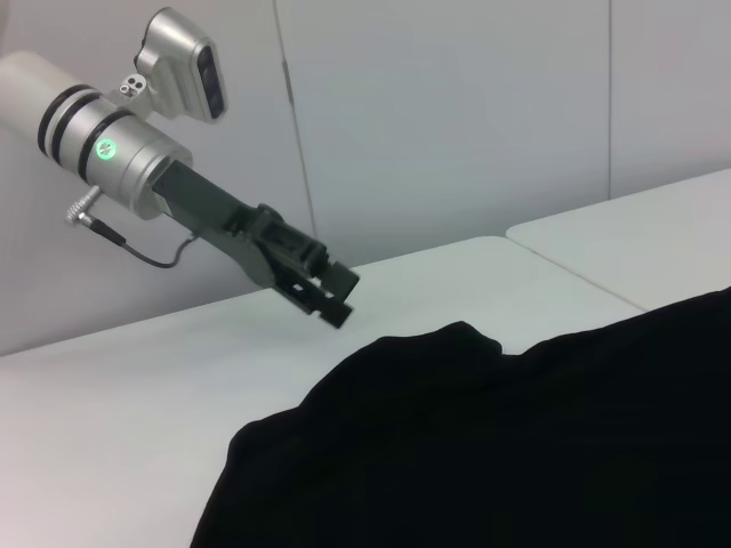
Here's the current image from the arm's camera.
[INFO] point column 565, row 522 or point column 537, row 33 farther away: point column 537, row 33
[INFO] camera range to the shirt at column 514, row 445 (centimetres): 44.1
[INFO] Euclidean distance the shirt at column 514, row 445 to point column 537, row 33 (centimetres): 53.9
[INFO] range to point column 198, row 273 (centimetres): 80.0
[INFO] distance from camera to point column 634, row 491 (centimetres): 39.0
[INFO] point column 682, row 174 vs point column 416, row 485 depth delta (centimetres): 50.3
